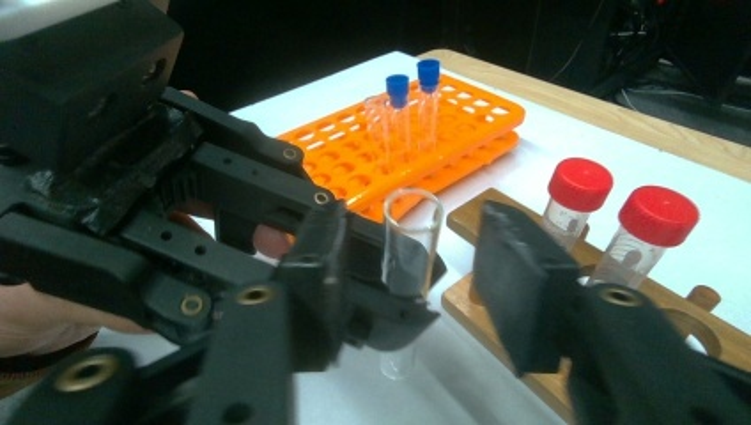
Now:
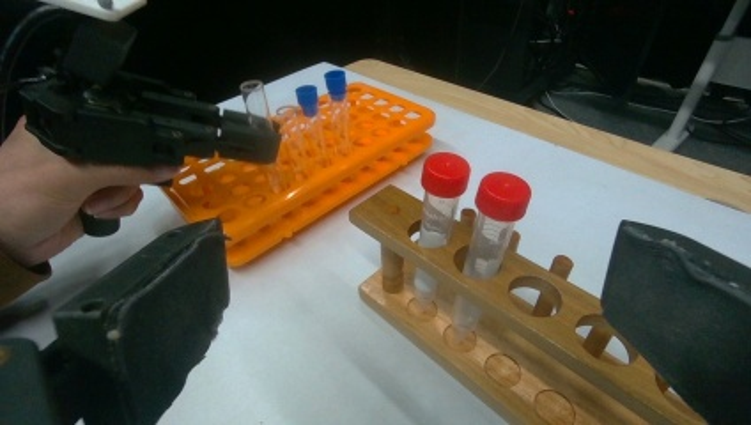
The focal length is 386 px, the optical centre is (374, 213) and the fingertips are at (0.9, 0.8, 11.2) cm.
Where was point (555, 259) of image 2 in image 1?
[695, 289]
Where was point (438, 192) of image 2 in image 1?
[568, 203]
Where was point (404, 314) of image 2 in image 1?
[490, 330]
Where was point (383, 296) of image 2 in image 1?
[469, 307]
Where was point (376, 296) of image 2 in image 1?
[461, 306]
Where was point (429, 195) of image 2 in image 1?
[555, 205]
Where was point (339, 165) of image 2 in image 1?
[421, 161]
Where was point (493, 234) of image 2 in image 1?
[621, 254]
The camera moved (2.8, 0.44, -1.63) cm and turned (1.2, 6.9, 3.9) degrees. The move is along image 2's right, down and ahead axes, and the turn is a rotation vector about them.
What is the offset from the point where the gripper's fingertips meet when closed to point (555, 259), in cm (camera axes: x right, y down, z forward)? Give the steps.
In image 1: (695, 289)
Lens distortion: small
Without the rotation = (695, 289) rotated by (-1.2, -6.9, -3.9) degrees = (628, 272)
Disparity in x = 628 - 555 = 73 px
Pixels from centre = 628 - 374 = 254 px
Depth = (focal length * move right - pixels from centre * move ahead) / disparity = (386 * 2.8 - 254 * (-1.63)) / 73 = (1080.8 - (-414.02)) / 73 = 1494.82 / 73 = 20.5 cm
Right of the camera = (x - centre x) * depth / focal length = (555 - 374) * 20.5 / 386 = 9.6 cm
Down from the camera = (y - centre y) * depth / focal length = (259 - 213) * 20.5 / 386 = 2.4 cm
From the fingertips = (right, down, depth) - fingertips = (9.6, 2.4, 20.5) - (0.9, 0.8, 11.2) = (8.7, 1.6, 9.3) cm
Between the fingers? no
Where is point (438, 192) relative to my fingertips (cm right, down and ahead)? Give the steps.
In image 1: (568, 203)
Lens distortion: small
Without the rotation = (568, 203) rotated by (-1.2, -6.9, -3.9) degrees = (512, 200)
Disparity in x = 512 - 438 = 74 px
Pixels from centre = 512 - 374 = 138 px
Depth = (focal length * move right - pixels from centre * move ahead) / disparity = (386 * 2.8 - 138 * (-1.63)) / 74 = (1080.8 - (-224.94)) / 74 = 1305.74 / 74 = 17.6 cm
Right of the camera = (x - centre x) * depth / focal length = (438 - 374) * 17.6 / 386 = 2.9 cm
Down from the camera = (y - centre y) * depth / focal length = (192 - 213) * 17.6 / 386 = -1.0 cm
From the fingertips = (right, down, depth) - fingertips = (2.9, -1.0, 17.6) - (0.9, 0.8, 11.2) = (2.0, -1.8, 6.4) cm
Between the fingers? no
